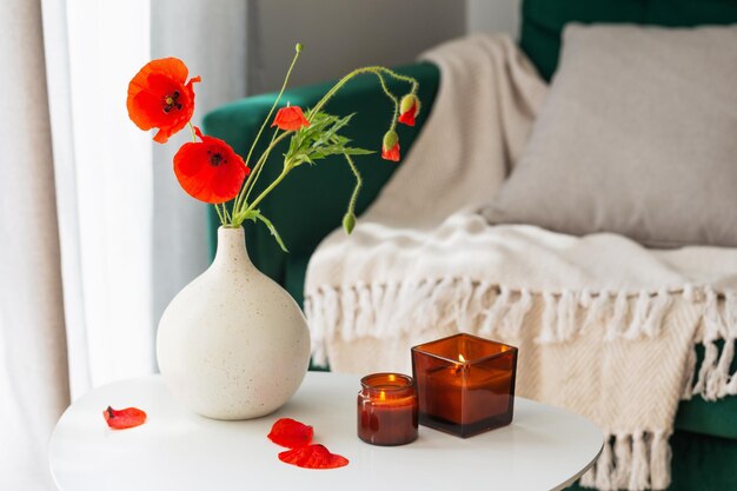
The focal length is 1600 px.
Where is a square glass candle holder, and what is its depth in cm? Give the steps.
Pixel: (465, 384)
Endpoints: (412, 371), (513, 396)
Size in the image = √((513 − 412)² + (396 − 371)²) = 104 px
Real size ≈ 10.6 cm
Depth = focal length × real size ÷ size in the image = 1600 × 10.6 ÷ 104 = 163.1 cm
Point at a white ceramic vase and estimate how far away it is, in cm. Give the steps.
Pixel: (232, 338)
Endpoints: (230, 230), (234, 418)
Size in the image = √((234 − 230)² + (418 − 230)²) = 188 px
Real size ≈ 19.4 cm
Depth = focal length × real size ÷ size in the image = 1600 × 19.4 ÷ 188 = 165.1 cm
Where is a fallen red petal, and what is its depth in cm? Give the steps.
Pixel: (313, 457)
Endpoints: (279, 455), (347, 460)
Size in the image = √((347 − 279)² + (460 − 455)²) = 68 px
Real size ≈ 6.7 cm
Depth = focal length × real size ÷ size in the image = 1600 × 6.7 ÷ 68 = 157.6 cm
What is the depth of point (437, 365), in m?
1.63
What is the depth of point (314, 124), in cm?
165.5
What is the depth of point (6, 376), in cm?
217.1
